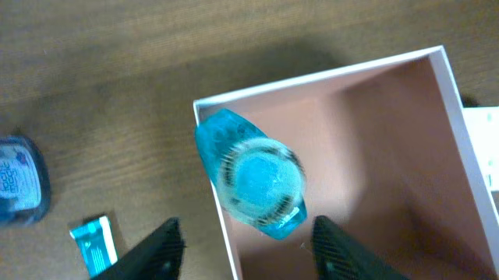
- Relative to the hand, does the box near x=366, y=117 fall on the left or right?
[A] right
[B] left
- [A]
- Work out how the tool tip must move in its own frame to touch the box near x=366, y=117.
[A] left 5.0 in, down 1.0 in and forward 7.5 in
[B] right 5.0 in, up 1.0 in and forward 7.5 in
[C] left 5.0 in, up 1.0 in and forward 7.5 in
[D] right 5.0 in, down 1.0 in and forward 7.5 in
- [D]
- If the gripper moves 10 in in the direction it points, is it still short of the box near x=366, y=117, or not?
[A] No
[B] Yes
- [A]
